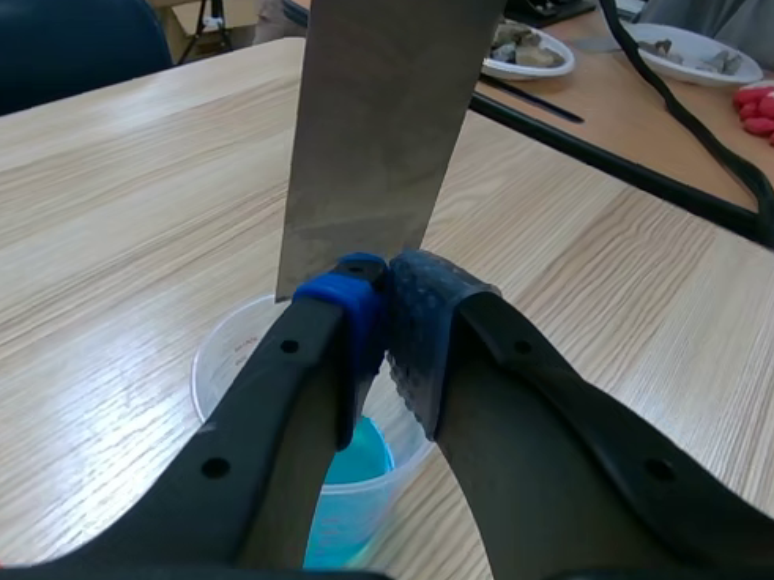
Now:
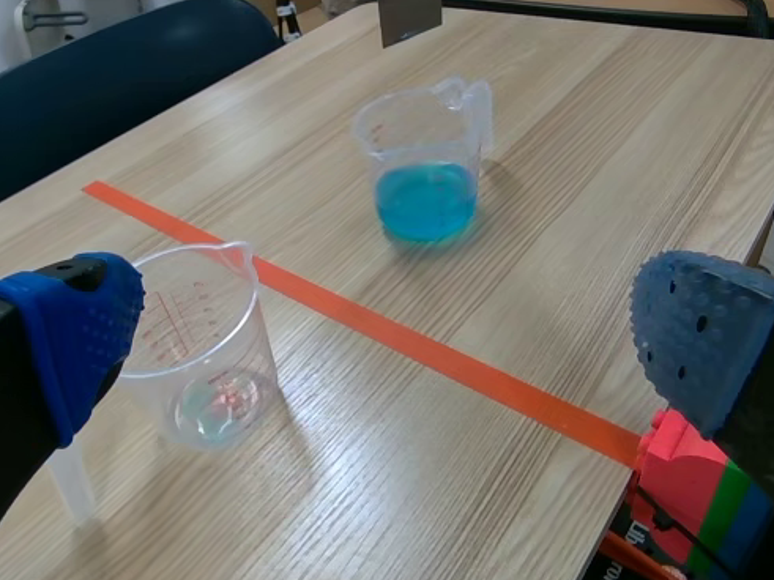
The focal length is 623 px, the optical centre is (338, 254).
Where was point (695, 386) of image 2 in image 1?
on the gripper
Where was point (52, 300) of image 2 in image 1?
on the gripper
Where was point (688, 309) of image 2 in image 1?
on the gripper
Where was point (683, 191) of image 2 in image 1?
hidden
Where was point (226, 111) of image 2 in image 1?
[49, 158]
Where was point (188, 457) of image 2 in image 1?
out of view
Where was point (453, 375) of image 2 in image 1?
out of view
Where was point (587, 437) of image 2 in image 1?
out of view
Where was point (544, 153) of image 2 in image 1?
hidden
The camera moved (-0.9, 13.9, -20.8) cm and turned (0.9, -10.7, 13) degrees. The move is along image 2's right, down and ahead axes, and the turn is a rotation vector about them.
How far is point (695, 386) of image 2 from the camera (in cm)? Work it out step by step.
Same point in image 1: it moves with the camera, so can't triangulate
Estimated depth ≈ 9.4 cm
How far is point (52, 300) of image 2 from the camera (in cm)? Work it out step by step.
Same point in image 1: it moves with the camera, so can't triangulate
Estimated depth ≈ 8.7 cm
